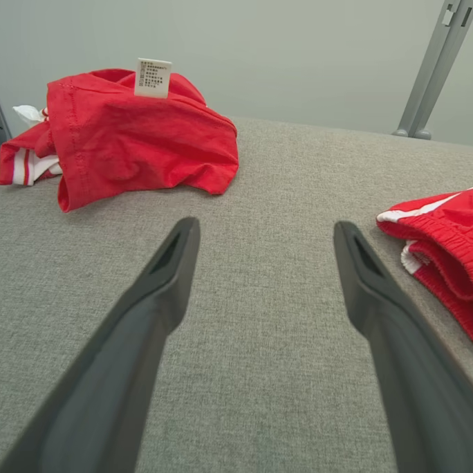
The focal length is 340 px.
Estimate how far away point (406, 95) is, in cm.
70.2
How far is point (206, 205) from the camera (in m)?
0.286
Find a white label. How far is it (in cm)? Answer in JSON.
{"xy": [153, 69], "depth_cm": 24.4}
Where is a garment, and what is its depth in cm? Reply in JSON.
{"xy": [126, 142], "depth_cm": 26.4}
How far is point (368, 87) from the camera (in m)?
0.697
